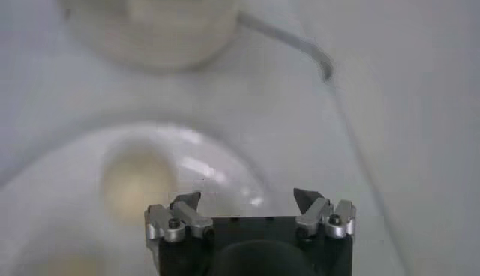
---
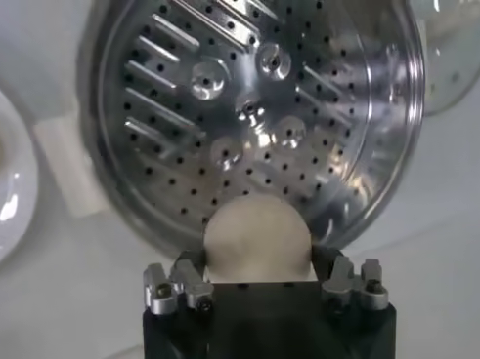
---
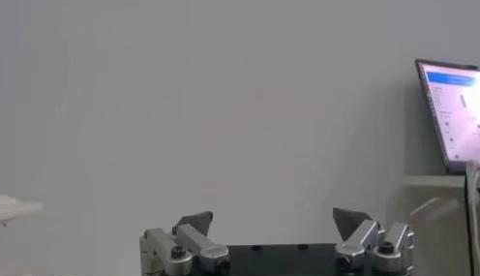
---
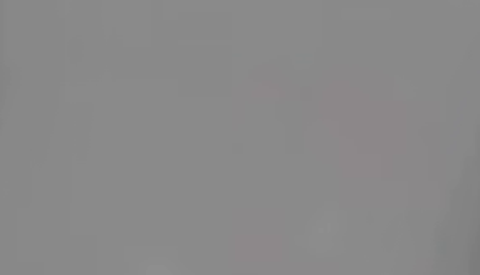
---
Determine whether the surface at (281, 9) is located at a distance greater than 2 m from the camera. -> No.
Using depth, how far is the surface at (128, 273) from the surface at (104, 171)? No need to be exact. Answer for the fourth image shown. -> Roughly 0.11 m.
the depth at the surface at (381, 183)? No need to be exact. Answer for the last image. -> Roughly 0.62 m.
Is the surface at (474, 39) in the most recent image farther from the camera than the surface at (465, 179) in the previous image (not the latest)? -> Yes.
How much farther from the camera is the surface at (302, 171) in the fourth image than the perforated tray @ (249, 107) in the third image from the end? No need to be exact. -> 0.30 m.
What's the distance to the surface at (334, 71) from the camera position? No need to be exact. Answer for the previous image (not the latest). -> Roughly 0.66 m.
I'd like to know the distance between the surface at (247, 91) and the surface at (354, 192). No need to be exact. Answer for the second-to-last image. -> Roughly 0.30 m.
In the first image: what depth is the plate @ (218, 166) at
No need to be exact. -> Roughly 0.33 m.
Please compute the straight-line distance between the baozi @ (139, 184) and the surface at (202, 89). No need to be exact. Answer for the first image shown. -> Roughly 0.17 m.
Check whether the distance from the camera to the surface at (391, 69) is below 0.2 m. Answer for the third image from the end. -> No.
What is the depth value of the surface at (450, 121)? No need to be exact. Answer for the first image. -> Roughly 0.49 m.
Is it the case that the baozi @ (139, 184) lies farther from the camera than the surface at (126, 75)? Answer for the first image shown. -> No.
